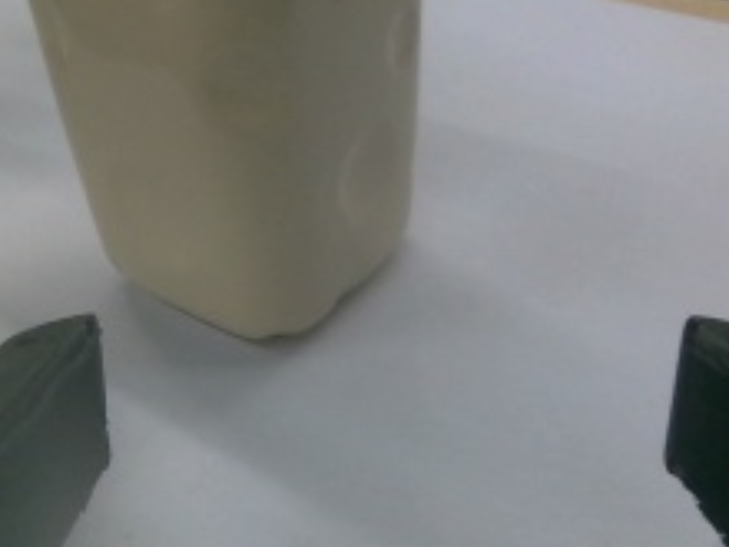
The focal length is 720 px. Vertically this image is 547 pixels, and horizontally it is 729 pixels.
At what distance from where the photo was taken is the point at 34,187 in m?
0.28

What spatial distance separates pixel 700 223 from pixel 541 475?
12.6 cm

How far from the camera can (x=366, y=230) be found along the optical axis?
207mm

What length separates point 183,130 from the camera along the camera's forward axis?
0.16 m

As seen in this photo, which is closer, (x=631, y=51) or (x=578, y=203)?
(x=578, y=203)

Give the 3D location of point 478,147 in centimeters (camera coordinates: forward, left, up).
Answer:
(29.7, -4.6, 5.1)

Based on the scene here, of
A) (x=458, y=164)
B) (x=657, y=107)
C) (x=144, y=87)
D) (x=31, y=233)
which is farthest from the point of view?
(x=657, y=107)

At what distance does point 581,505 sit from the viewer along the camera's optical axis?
0.17 meters

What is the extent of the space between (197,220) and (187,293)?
0.03 m

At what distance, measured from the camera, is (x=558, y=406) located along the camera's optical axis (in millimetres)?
192

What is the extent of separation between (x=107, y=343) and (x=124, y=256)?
0.03m

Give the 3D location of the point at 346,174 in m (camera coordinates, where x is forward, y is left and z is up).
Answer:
(0.188, 0.005, 0.025)

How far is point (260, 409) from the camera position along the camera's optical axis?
0.19 metres

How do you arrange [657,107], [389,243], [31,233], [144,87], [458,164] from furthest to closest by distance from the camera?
[657,107], [458,164], [31,233], [389,243], [144,87]

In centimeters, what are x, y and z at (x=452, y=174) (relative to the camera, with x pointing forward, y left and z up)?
(28.2, -3.3, 3.8)

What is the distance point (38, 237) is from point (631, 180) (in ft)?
0.72

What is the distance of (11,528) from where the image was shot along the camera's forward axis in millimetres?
68

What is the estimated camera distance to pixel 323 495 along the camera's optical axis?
0.17m

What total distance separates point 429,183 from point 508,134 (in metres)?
0.05

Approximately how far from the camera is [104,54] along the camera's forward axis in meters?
0.16

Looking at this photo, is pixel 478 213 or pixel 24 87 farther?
pixel 24 87

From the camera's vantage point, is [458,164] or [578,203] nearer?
[578,203]

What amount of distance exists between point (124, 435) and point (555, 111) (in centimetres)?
22.9
